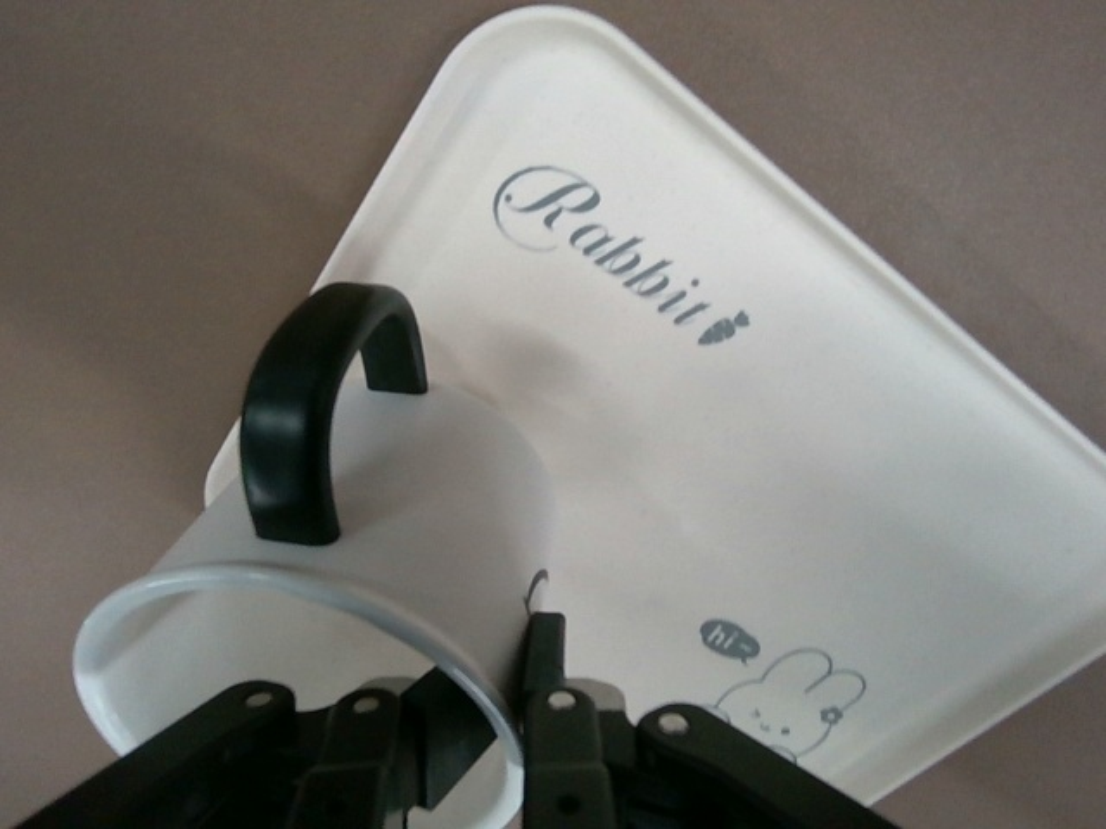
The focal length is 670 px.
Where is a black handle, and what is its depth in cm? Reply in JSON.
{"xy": [320, 406], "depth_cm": 11.5}
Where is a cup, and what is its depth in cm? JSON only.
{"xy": [355, 572], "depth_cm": 11.9}
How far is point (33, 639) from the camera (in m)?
0.288
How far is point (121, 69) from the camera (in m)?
0.192
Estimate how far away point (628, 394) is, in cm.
22.4
